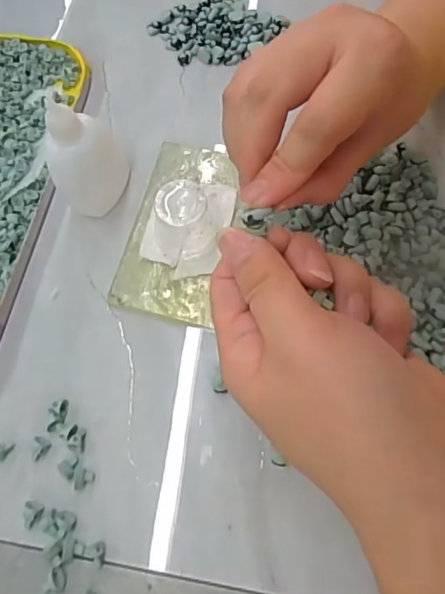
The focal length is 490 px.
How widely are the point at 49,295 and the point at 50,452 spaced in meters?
0.078

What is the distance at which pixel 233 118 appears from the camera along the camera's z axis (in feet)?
0.626

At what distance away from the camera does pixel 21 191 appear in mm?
292

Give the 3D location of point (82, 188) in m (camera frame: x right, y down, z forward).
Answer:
(-0.081, -0.064, 0.276)

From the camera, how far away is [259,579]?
253 millimetres

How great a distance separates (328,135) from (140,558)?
0.200m

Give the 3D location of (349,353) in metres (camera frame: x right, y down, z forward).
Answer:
(0.039, 0.014, 0.168)

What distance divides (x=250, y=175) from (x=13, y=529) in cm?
19.4

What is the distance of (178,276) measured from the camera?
0.924 feet

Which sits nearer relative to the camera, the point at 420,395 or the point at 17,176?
the point at 420,395

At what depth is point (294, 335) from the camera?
170 millimetres

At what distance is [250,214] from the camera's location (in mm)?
191

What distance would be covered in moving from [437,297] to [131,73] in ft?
0.810

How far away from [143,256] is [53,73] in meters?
0.160

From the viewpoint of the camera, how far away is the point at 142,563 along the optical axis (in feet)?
0.841

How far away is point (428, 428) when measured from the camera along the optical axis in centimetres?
16.5

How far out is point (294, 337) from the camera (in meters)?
0.170

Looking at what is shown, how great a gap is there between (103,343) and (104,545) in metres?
0.085

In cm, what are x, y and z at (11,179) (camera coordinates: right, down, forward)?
(-13.1, -7.4, 29.3)
